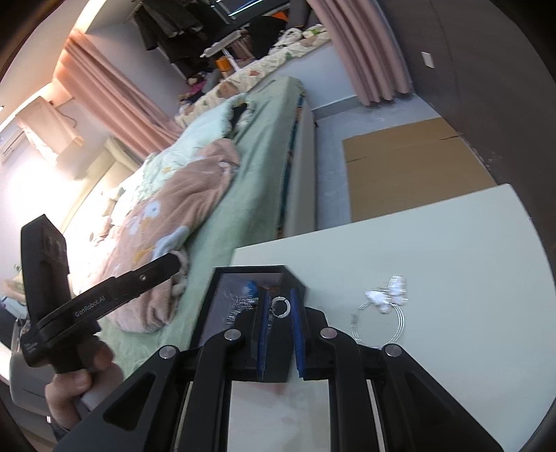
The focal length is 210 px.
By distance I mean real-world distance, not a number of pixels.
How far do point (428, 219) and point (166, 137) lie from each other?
7.084ft

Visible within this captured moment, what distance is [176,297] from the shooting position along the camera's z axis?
0.374 meters

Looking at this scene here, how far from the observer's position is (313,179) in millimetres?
923

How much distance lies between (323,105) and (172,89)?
1.668 meters

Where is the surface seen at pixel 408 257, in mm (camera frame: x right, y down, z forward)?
(142, 22, 203)

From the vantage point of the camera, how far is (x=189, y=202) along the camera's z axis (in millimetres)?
503

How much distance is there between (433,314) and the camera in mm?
155

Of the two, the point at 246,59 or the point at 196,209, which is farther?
the point at 246,59

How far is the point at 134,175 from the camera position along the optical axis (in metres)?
1.306

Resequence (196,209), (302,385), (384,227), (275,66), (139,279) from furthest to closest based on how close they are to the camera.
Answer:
1. (275,66)
2. (196,209)
3. (384,227)
4. (302,385)
5. (139,279)

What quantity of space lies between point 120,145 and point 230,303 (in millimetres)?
2589

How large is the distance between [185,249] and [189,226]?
0.175ft

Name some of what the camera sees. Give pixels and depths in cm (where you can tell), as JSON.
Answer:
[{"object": "thin hoop", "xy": [385, 295]}, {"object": "box", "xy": [222, 278], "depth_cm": 27.2}, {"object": "table", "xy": [451, 260], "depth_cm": 16.9}, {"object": "small silver ring", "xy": [281, 307]}]

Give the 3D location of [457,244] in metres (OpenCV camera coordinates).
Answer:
(0.196, 0.008, 0.172)

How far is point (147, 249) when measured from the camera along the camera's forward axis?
1.331 ft

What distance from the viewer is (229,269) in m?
0.262

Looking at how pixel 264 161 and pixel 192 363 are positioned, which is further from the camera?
pixel 264 161

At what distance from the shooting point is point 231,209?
466 mm
